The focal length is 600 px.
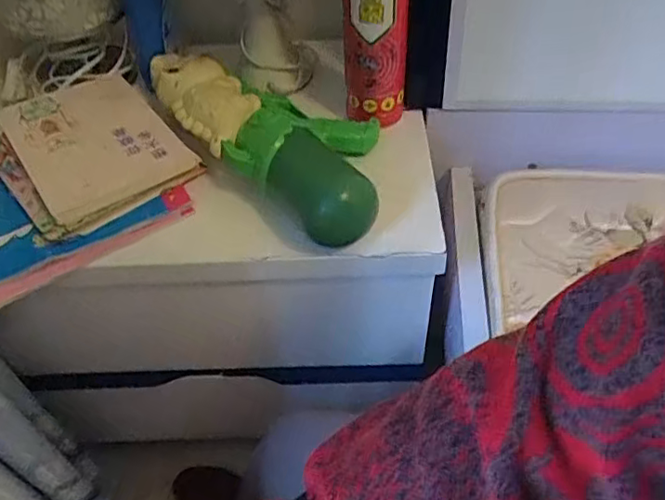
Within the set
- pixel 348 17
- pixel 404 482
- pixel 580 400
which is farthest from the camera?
pixel 348 17

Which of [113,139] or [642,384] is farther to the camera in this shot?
[113,139]

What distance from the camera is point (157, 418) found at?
82.6cm

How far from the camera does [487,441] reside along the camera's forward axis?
262 mm

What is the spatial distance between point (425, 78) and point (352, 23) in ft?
0.834

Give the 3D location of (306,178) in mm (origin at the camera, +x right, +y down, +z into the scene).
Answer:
(-24, -64, 546)

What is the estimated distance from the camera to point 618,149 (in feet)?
2.418

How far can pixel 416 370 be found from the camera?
710mm

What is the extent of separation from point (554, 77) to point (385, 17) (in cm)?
17.6

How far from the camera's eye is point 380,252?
54.9 centimetres

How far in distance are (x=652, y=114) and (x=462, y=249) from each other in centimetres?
27.3

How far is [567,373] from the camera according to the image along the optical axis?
0.260 metres

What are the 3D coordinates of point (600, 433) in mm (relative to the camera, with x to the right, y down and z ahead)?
(107, 73, 238)

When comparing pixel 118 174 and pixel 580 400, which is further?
pixel 118 174

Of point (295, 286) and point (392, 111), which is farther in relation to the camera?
point (392, 111)

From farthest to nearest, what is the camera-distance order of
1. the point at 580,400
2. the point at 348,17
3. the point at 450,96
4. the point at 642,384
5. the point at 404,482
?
the point at 450,96, the point at 348,17, the point at 404,482, the point at 580,400, the point at 642,384

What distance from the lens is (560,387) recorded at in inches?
10.21

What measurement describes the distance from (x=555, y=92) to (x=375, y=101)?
0.613ft

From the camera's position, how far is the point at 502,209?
0.679 metres

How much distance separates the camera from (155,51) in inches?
27.90

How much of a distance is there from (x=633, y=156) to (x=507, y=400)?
23.56 inches

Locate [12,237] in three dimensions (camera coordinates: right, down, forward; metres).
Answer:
(-0.300, -0.012, 0.567)

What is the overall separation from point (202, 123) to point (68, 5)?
194 mm
